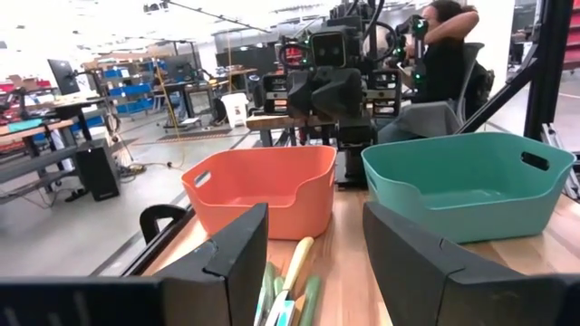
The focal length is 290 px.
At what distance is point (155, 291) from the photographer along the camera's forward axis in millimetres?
34

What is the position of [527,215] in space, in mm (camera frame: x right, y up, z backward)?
(338, -71, -415)

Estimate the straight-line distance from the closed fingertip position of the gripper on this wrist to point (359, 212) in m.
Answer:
0.49

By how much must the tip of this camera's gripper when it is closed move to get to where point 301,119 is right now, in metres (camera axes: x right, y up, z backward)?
(0.002, 0.077, -0.258)

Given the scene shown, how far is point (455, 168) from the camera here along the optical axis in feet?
1.89

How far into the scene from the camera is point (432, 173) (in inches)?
22.77

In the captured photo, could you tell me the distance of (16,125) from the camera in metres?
3.07

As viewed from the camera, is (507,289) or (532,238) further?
(532,238)

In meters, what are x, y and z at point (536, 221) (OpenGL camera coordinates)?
(0.356, -0.082, -0.422)

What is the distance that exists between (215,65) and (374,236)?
19.286 feet

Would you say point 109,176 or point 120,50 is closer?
point 109,176

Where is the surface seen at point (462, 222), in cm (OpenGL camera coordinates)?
(24.6, -8.2, -42.0)

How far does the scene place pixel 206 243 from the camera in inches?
2.84

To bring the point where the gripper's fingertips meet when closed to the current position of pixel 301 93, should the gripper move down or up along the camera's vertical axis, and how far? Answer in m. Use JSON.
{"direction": "up", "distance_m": 0.107}

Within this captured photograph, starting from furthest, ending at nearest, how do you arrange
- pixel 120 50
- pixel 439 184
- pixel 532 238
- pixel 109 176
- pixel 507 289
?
1. pixel 120 50
2. pixel 109 176
3. pixel 439 184
4. pixel 532 238
5. pixel 507 289

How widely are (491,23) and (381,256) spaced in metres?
5.45

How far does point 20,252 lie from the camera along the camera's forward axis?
2.36 meters

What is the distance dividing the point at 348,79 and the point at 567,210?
46.6 centimetres

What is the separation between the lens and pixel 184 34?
5243mm

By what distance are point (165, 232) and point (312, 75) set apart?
41.4cm

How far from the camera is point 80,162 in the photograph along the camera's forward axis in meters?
3.08

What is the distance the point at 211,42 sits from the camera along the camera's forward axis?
5334mm

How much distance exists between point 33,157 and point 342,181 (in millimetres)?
4154

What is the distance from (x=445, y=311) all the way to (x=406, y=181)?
0.56 m

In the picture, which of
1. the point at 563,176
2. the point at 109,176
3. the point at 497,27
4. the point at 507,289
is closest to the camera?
the point at 507,289

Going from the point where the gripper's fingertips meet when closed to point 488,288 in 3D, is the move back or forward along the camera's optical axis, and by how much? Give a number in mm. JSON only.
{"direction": "back", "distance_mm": 61}
